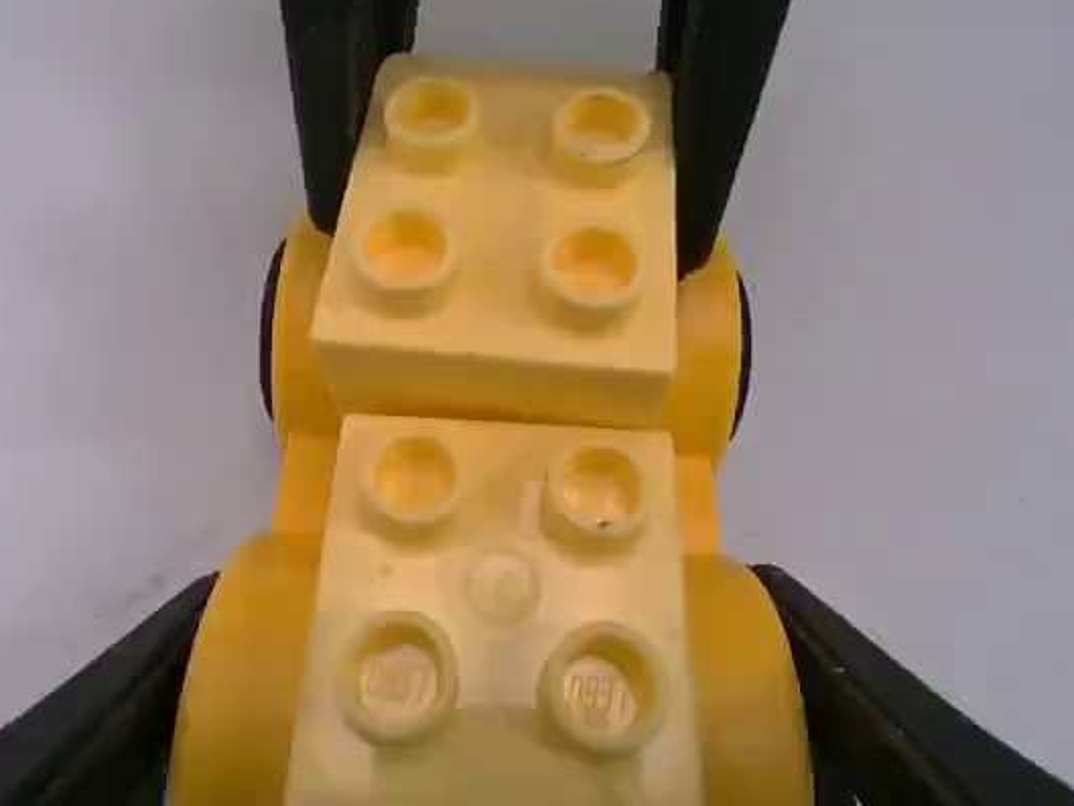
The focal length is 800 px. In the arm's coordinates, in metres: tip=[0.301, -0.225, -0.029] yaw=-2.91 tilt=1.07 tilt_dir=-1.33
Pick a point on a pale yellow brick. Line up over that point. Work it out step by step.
Pale yellow brick: at (500, 626)
Spot straight below the gripper: (488, 614)
Offset right in the picture ≈ 0.001 m
Offset up in the picture ≈ -0.008 m
Picture right, in the arm's axes = (cos(yaw), sin(yaw)) = (cos(-2.91), sin(-2.91)) = (-0.973, -0.230)
Picture up, in the arm's axes = (-sin(yaw), cos(yaw)) = (0.230, -0.973)
Move = offset right × picture right + offset up × picture up = 0.001 × (-0.973, -0.230) + (-0.008) × (0.230, -0.973) = (-0.003, 0.008) m
New position = tip + move = (0.301, -0.225) + (-0.003, 0.008) = (0.298, -0.217) m
Distance to move = √((-0.003)² + 0.008²) = 0.009 m
Lined up before the move (within 0.02 m)? 0.009 < 0.02, so yes
